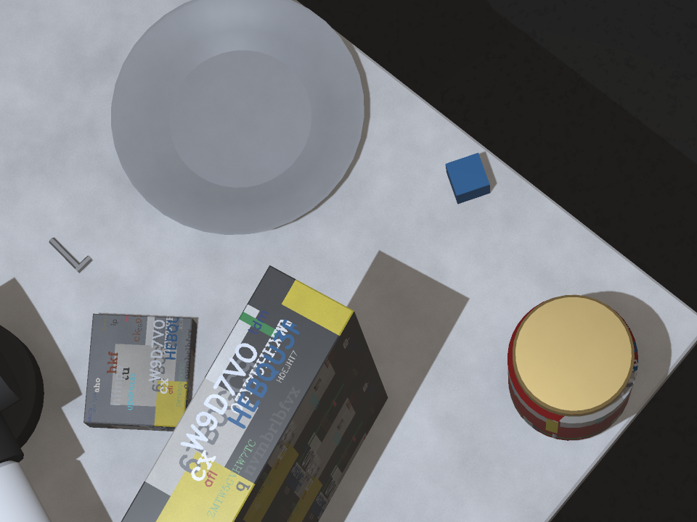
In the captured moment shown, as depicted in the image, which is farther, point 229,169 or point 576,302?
point 229,169

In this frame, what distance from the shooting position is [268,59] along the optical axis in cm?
158.9

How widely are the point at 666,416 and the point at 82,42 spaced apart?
98.0cm

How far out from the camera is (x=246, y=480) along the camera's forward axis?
47.38 inches

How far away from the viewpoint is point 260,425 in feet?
3.97

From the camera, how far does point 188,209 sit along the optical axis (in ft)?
5.10

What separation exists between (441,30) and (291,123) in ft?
3.01

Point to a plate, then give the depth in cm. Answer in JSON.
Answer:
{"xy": [237, 114], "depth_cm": 158.2}

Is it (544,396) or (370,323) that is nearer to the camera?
(544,396)

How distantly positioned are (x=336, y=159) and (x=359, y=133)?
0.03 metres

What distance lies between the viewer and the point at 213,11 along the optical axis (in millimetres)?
1586

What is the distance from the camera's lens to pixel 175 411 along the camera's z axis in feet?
4.97

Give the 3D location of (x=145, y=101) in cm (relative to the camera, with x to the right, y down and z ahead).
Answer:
(-14.9, -11.8, 158.1)

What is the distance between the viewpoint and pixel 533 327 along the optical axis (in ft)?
4.67

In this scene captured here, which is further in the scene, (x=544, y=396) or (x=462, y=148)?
(x=462, y=148)

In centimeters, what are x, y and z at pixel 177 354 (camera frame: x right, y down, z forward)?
(-12.1, 6.7, 152.4)

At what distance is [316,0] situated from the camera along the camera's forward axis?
8.159ft

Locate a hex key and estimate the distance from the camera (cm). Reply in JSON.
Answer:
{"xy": [70, 257], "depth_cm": 156.7}

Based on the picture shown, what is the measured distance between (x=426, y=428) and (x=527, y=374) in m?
0.13
